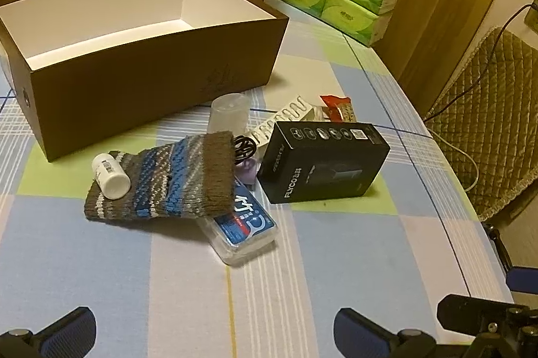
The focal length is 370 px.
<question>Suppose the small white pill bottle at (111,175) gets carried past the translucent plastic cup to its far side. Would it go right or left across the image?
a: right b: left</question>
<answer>a</answer>
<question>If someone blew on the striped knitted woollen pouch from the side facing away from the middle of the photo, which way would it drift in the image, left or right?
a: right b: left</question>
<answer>a</answer>
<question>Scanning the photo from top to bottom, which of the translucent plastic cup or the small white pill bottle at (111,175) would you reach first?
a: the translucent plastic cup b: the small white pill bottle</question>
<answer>a</answer>
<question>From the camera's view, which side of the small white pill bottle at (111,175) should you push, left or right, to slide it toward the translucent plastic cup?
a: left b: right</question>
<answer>a</answer>
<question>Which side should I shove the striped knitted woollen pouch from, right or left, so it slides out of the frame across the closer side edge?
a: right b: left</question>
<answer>a</answer>
